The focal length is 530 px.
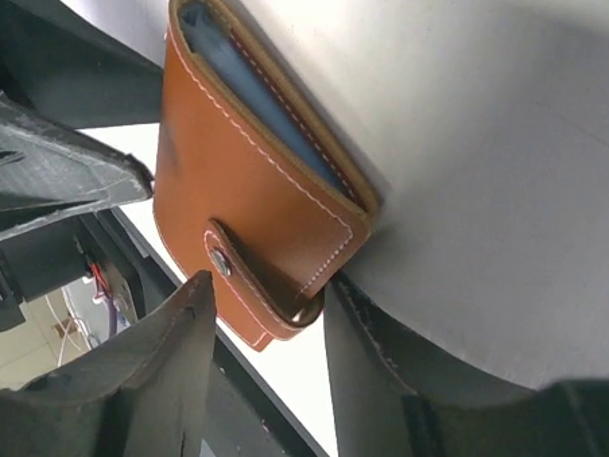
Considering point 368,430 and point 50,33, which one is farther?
point 50,33

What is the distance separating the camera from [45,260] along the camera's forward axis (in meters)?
0.381

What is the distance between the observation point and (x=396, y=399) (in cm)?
6.4

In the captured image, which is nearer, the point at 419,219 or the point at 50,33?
the point at 419,219

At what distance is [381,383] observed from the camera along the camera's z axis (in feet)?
0.243

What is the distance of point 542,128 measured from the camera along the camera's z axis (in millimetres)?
84

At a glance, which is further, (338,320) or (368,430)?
(338,320)

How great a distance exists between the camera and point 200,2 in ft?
0.424

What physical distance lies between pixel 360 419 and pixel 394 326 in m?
0.019

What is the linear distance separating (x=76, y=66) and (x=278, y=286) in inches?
3.96

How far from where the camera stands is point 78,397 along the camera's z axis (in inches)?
2.44

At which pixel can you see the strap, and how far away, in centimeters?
(243, 282), 14.4 centimeters

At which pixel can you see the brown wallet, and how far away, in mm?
(233, 178), 130 mm

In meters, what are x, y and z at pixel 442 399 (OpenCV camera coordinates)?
(0.016, 0.020, 0.063)

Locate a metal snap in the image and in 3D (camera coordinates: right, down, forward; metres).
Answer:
(221, 260), at (-0.023, 0.009, 0.147)

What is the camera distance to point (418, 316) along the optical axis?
0.426 feet

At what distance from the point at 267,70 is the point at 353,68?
0.084 ft

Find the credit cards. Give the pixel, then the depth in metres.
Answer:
[258,92], 0.126 metres

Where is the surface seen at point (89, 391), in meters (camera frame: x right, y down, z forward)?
(-0.027, 0.020, 0.065)

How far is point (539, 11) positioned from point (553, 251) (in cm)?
3.9

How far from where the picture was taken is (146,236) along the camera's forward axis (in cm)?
30.6
